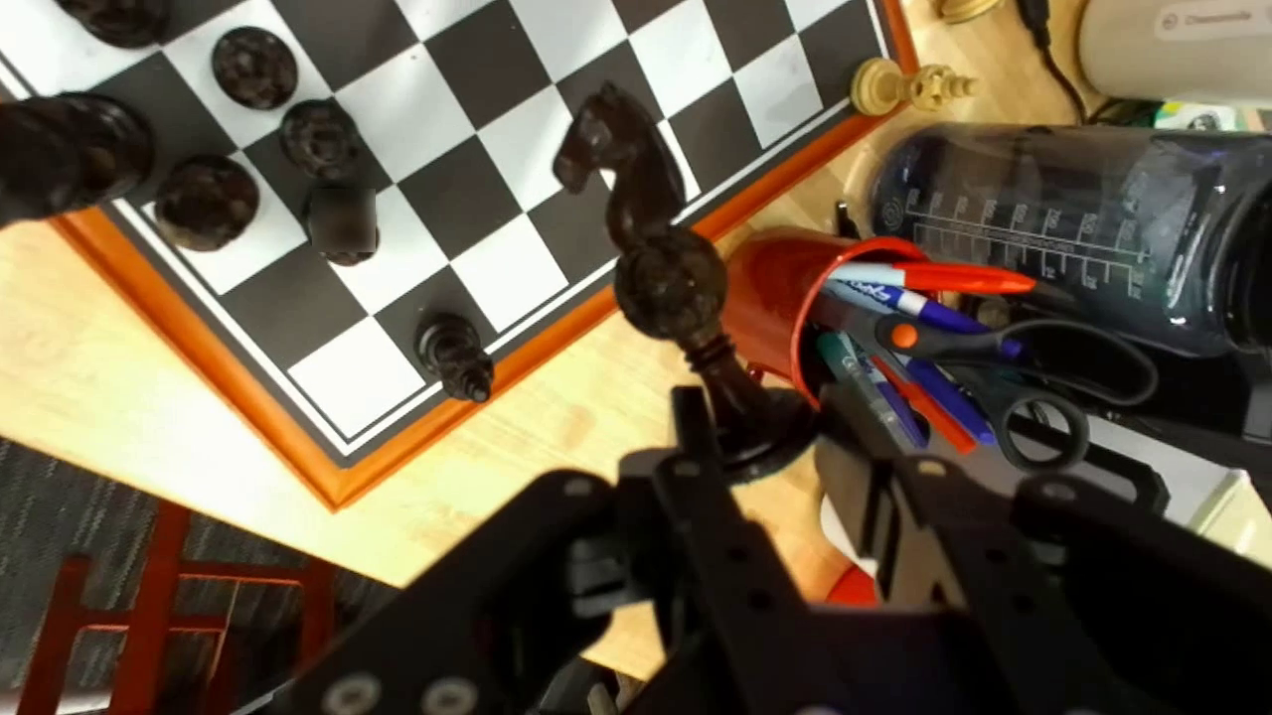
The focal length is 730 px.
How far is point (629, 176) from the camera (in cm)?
15.2
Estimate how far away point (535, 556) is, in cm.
10.1
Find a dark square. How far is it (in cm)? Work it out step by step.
Pixel: (483, 53)
Endpoints: (450, 86), (529, 40)
Apparent size = √((529 - 450)² + (86 - 40)²) = 91 px
Actual size ≈ 3.8 cm
Depth = focal length × actual size / apparent size = 730 × 3.8 / 91 = 30.5 cm
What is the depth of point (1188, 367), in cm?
37.2
